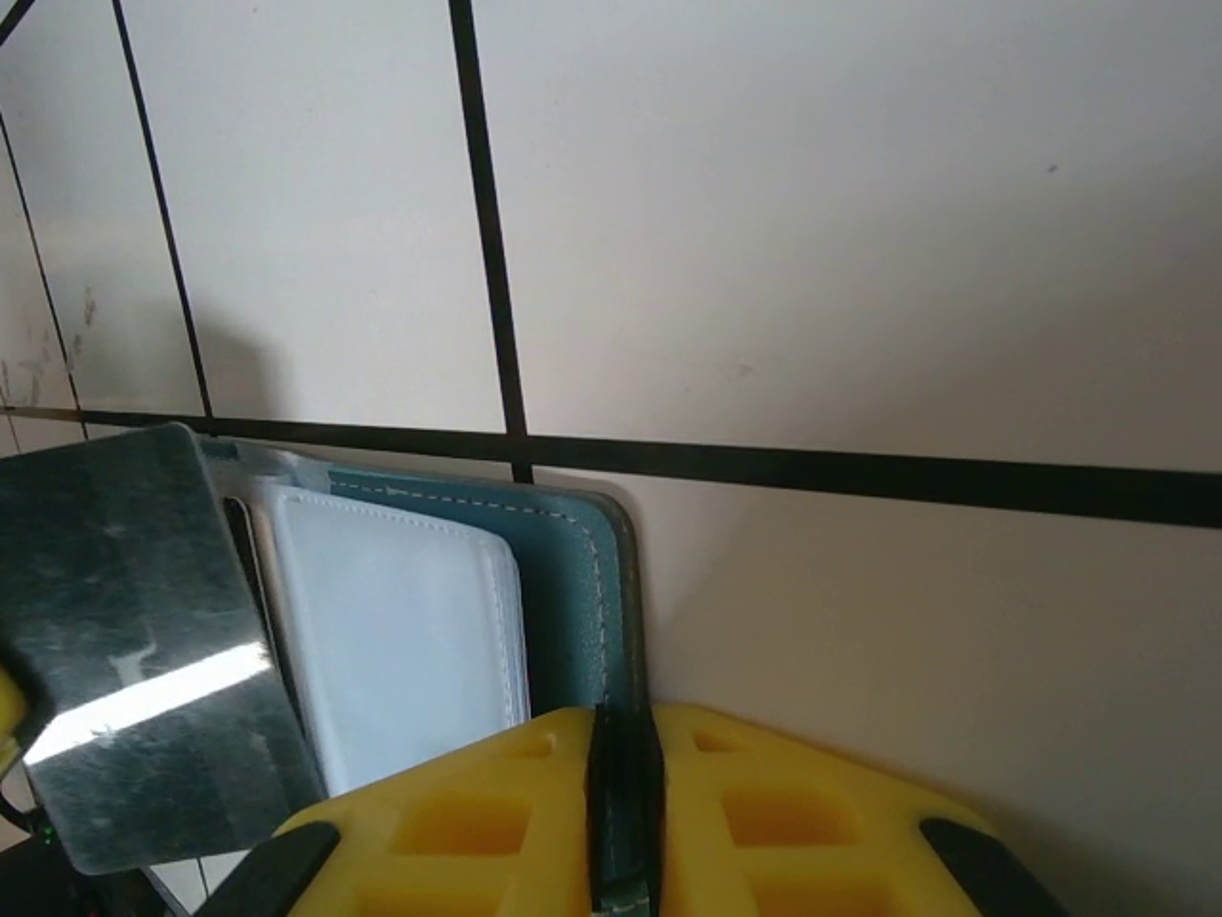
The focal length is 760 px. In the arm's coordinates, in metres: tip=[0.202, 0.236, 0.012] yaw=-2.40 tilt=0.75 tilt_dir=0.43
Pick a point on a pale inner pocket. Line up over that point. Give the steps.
Pale inner pocket: at (403, 640)
Going straight down, the gripper lands at: (627, 745)
Offset right in the picture ≈ -0.041 m
Offset up in the picture ≈ 0.002 m
Picture right, in the arm's axes = (cos(yaw), sin(yaw)) = (cos(-2.40), sin(-2.40)) = (-0.737, -0.675)
Picture up, in the arm's axes = (-sin(yaw), cos(yaw)) = (0.675, -0.737)
Move = offset right * picture right + offset up * picture up = -0.041 * (-0.737, -0.675) + 0.002 * (0.675, -0.737) = (0.032, 0.026) m
Goal = tip + move = (0.202, 0.236) + (0.032, 0.026) = (0.234, 0.262) m
Length of the move = sqrt(0.032^2 + 0.026^2) = 0.041 m
Already lined up (within 0.02 m)? 0.041 >= 0.02, so no
